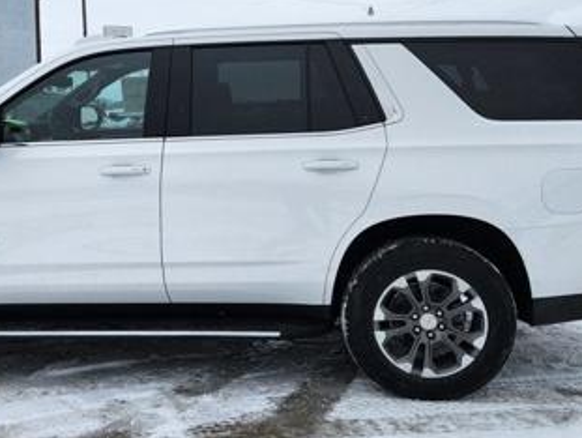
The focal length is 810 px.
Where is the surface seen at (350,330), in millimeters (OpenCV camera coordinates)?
(289, 552, 4126)

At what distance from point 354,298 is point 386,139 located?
801mm

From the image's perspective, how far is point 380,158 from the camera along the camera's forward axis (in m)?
4.09

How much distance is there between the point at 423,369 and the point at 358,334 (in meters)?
0.38

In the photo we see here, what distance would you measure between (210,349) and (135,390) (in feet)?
2.67

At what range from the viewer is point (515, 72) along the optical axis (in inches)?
167

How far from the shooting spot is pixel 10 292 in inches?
162

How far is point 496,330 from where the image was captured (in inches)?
162

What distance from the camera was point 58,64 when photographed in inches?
164

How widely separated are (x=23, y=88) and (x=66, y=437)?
1.79 metres

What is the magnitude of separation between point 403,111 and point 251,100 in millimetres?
762

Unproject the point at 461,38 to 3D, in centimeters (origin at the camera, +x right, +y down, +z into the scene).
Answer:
(85, -92, 425)

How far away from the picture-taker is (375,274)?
4088mm

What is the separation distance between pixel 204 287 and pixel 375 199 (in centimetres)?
96

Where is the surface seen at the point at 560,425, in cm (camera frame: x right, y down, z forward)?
(125, 97, 405)

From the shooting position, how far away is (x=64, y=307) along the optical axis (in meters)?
4.14

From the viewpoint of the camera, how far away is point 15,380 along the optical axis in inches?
172

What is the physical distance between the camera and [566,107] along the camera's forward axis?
4215mm
